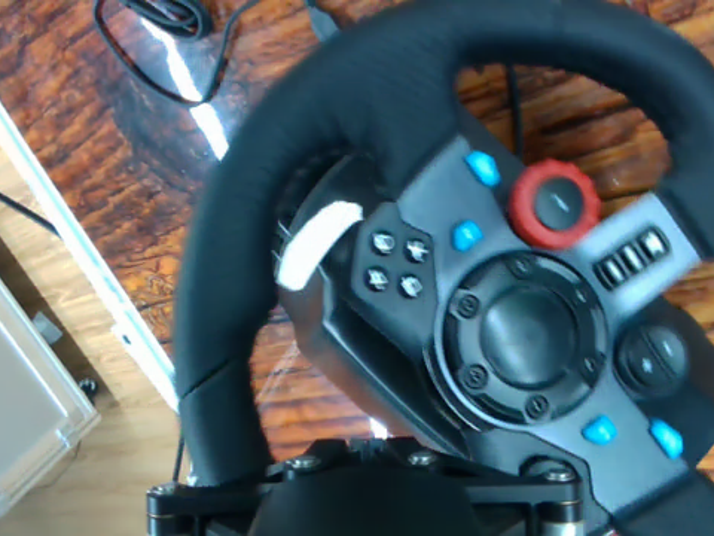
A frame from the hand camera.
1. If the photo were rotated 180 degrees, which side would the red knob end up on, right or left?
left
2. If an object at the centre and the red knob were listed from left to right, would the red knob be listed before or after the centre object?
after
3. Scanning the photo from top to bottom, do you reach the red knob after the steering wheel?
yes
